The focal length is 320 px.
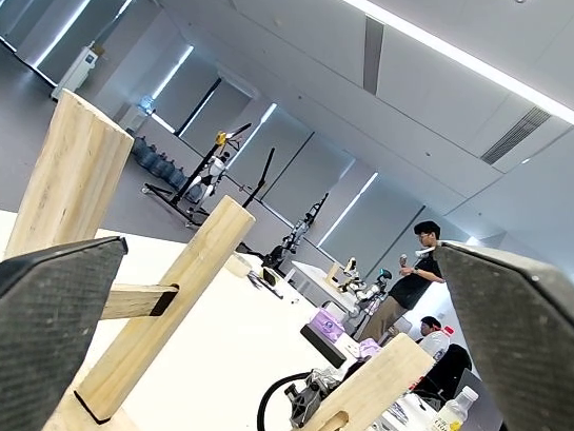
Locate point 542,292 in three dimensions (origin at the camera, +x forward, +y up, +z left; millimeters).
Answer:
(56, -14, -46)

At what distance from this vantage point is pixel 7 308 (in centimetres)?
5.2

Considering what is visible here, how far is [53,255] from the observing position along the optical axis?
6.7 centimetres

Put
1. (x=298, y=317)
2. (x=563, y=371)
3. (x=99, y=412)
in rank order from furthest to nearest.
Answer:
(x=298, y=317), (x=99, y=412), (x=563, y=371)

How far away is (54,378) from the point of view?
64 millimetres

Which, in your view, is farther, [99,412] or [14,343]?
[99,412]

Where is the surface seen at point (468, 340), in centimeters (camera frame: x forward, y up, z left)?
(7.9, -3.2, -4.6)

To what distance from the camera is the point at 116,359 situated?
0.279 metres

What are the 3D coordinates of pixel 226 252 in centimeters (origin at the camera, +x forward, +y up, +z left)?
(29.0, -3.4, 5.5)

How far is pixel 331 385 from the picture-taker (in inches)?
11.47

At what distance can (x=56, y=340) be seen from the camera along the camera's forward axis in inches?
2.57

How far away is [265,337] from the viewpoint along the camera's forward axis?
2.367 feet

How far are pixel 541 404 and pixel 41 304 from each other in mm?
92

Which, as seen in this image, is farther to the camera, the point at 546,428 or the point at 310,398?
the point at 310,398

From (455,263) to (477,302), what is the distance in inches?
0.50

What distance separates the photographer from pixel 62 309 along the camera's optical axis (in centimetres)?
6.8

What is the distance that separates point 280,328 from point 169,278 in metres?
0.625

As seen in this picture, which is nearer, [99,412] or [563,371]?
[563,371]

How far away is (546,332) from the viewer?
0.174 feet

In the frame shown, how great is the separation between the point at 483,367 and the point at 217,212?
0.823ft

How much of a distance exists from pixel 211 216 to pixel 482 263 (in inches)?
9.85

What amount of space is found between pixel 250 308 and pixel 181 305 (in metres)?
0.567

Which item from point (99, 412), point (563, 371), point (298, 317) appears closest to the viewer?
point (563, 371)
